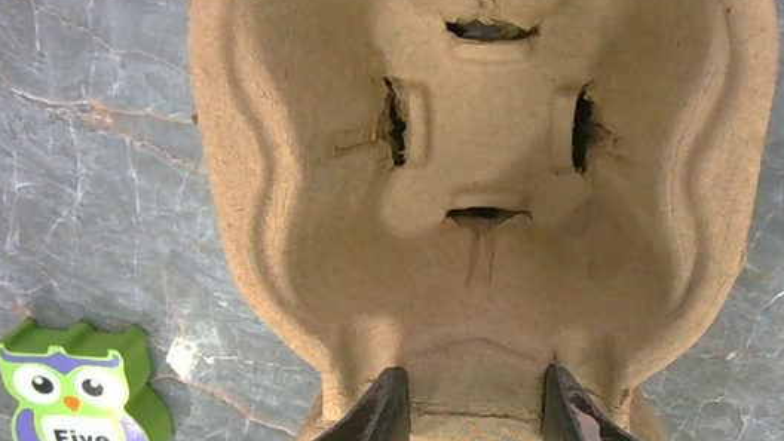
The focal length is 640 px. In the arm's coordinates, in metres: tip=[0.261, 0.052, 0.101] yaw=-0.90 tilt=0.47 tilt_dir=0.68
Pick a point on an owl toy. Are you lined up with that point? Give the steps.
Owl toy: at (92, 425)
Where the gripper would land: (476, 382)
Gap right in the image ≈ -0.151 m
Gap up in the image ≈ -0.065 m
Image right, in the arm's axes = (cos(yaw), sin(yaw)) = (cos(-0.90), sin(-0.90)) = (0.622, -0.783)
Image up, in the arm's axes = (-sin(yaw), cos(yaw)) = (0.783, 0.622)
Move = gap right × image right + gap up × image up = -0.151 × (0.622, -0.783) + (-0.065) × (0.783, 0.622) = (-0.145, 0.078) m
Goal = tip + move = (0.261, 0.052) + (-0.145, 0.078) = (0.116, 0.130) m
Distance to move = √((-0.145)² + 0.078²) = 0.165 m
Lined up (within 0.02 m)? 0.165 ≥ 0.02, so no
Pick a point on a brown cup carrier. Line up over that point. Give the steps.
Brown cup carrier: at (486, 106)
Where the gripper would land: (476, 382)
Gap right in the image ≈ 0.003 m
Gap up in the image ≈ 0.057 m
Image right, in the arm's axes = (cos(yaw), sin(yaw)) = (cos(-0.90), sin(-0.90)) = (0.622, -0.783)
Image up, in the arm's axes = (-sin(yaw), cos(yaw)) = (0.783, 0.622)
Move = gap right × image right + gap up × image up = 0.003 × (0.622, -0.783) + 0.057 × (0.783, 0.622) = (0.046, 0.033) m
Goal = tip + move = (0.261, 0.052) + (0.046, 0.033) = (0.307, 0.085) m
Distance to move = √(0.046² + 0.033²) = 0.057 m
Lined up to begin with (within 0.02 m)? 0.057 ≥ 0.02, so no
